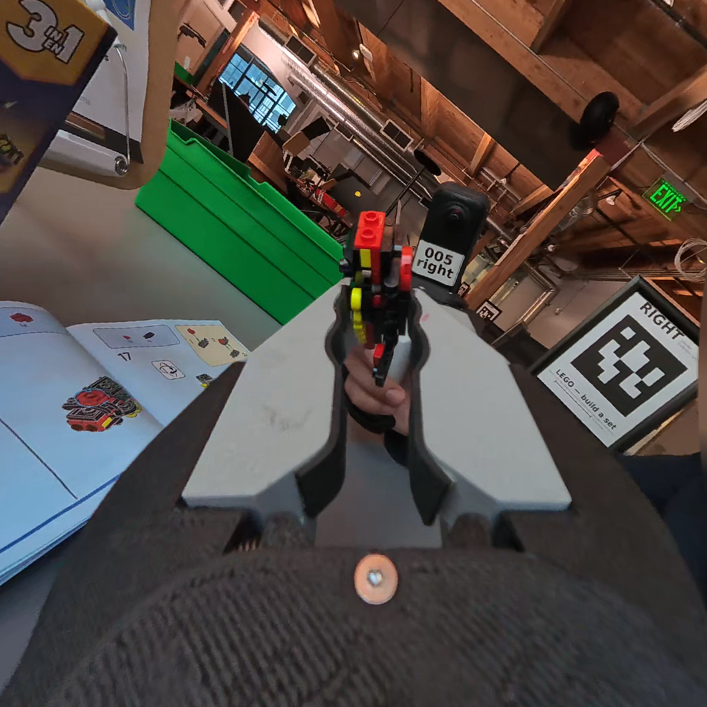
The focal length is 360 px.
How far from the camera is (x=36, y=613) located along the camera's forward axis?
12.0 centimetres

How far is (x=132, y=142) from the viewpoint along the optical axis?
0.896 feet

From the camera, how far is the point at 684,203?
316.8cm

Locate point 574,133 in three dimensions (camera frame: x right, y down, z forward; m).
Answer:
(2.202, -2.198, 3.277)

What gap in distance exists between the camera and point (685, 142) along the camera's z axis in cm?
302.1

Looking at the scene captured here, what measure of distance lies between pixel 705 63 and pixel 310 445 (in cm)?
414.4

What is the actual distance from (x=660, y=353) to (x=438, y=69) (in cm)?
397.9

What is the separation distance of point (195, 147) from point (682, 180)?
443.4 cm

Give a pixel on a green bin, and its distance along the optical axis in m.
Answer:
(237, 210), 0.398 m

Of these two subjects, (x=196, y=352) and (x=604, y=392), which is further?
(x=604, y=392)

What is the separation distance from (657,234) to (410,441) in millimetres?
5624

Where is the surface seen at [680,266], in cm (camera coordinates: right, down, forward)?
(332.1, -90.0, 338.2)

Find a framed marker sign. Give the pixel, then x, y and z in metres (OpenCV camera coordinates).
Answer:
(618, 365), at (0.550, 0.020, 0.717)

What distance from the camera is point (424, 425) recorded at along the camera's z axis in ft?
0.25

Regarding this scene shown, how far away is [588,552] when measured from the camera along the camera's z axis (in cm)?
5.6

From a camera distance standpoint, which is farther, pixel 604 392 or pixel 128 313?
pixel 604 392

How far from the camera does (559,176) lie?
3453mm

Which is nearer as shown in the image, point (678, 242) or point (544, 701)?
point (544, 701)

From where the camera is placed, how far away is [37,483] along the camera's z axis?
0.418ft
